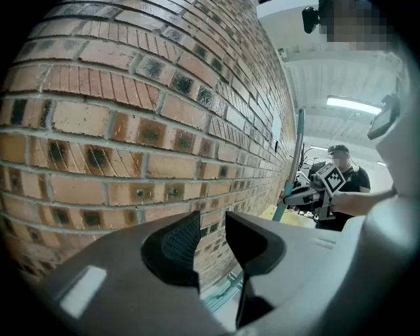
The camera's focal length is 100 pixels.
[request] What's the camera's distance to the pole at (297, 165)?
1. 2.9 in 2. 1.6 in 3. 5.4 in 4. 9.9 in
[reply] 4
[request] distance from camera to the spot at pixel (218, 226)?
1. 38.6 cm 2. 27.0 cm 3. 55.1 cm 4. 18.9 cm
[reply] 1
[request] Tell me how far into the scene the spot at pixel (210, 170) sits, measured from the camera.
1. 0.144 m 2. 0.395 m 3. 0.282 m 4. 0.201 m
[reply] 3
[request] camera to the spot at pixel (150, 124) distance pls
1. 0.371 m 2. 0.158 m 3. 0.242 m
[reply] 2
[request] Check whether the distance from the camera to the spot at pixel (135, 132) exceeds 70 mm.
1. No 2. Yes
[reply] 2
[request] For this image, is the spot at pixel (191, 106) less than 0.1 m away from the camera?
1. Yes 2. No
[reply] 2
